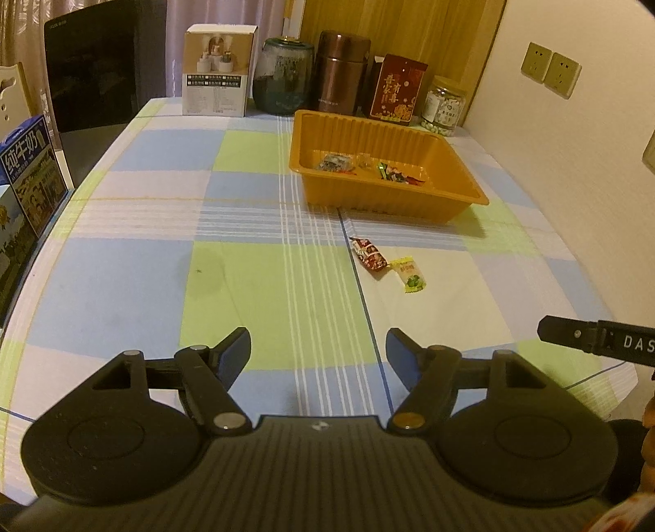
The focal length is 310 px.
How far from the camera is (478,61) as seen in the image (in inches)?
24.34

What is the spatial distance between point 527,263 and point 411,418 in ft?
1.48

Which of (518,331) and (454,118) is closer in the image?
(518,331)

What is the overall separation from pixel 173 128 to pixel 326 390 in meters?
0.52

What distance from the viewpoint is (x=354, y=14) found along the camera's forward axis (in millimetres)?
523

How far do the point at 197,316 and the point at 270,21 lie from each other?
1.42 m

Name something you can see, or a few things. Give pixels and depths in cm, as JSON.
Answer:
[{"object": "white box", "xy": [216, 73], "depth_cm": 48.2}, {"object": "red packet", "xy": [396, 88], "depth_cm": 58.9}, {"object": "brown flask", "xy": [342, 73], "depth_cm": 54.9}, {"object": "dark glazed jar", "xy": [283, 75], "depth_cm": 52.8}, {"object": "orange plastic tray", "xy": [458, 204], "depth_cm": 37.7}, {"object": "yellow-green wrapped candy", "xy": [409, 276], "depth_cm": 32.1}]

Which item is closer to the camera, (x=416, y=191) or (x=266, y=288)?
(x=266, y=288)

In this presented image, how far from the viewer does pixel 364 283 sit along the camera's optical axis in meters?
0.32

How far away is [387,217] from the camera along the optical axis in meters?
0.40

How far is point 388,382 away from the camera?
9.75 inches

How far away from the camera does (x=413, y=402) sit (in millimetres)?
67

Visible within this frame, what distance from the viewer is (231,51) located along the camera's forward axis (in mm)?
454

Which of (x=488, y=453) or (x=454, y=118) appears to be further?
(x=454, y=118)

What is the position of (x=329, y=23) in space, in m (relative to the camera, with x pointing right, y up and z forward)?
(0.021, 0.526, 0.535)

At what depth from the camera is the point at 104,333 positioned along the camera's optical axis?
0.727 feet

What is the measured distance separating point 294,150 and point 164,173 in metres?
0.20

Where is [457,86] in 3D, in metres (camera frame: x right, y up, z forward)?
(0.338, 0.423, 0.610)
